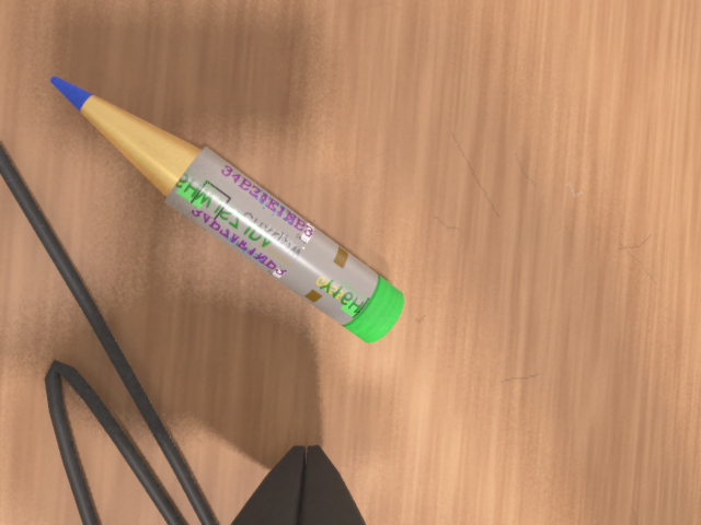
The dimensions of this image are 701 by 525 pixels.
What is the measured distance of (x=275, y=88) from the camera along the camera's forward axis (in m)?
0.160

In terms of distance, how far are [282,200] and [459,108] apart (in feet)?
0.210

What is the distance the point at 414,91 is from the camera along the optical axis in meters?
0.173

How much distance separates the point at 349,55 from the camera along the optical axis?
0.166 m

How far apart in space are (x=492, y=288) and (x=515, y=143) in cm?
4.8

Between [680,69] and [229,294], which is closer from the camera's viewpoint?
[229,294]

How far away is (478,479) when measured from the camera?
7.21 inches

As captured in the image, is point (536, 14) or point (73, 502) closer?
point (73, 502)

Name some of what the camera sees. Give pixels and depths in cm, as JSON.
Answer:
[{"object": "marker", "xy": [249, 220], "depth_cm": 14.1}]

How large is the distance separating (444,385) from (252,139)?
95mm

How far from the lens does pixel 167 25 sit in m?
0.151

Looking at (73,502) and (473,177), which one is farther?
(473,177)

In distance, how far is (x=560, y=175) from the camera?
189 millimetres

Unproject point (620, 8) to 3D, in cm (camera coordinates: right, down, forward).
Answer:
(9.3, -8.8, 19.5)

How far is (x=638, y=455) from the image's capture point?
0.665ft

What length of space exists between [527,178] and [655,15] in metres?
0.079

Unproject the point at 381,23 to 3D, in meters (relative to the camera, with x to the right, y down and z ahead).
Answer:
(0.009, -0.071, 0.169)

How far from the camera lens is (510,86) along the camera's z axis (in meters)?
0.183
